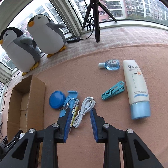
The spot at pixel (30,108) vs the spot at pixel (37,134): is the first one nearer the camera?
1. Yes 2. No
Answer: 2
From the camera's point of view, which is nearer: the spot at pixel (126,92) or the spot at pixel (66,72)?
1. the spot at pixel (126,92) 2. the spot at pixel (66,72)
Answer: 1
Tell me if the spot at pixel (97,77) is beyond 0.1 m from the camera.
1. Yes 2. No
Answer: 1
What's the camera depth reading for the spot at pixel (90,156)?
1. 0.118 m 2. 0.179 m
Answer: 1
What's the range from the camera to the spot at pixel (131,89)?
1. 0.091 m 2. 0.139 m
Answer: 2
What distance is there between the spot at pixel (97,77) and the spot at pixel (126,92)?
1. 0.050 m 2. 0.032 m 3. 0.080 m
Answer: 3
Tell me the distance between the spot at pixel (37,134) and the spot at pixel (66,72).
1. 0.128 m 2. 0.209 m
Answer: 2
